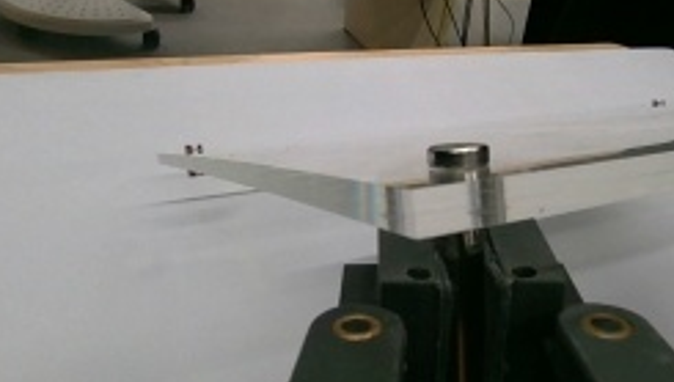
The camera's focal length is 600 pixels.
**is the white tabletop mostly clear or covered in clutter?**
it's mostly clear, with just a few small dark marks on it.

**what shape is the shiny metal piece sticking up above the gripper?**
round, like a short cylinder

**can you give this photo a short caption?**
dark gripper at a white tabletop

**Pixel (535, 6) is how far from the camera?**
146.0 cm.

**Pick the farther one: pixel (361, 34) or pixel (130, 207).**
Pixel (361, 34).

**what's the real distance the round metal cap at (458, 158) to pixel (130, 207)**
22.6 cm.

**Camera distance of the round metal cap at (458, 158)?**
9.6 cm.

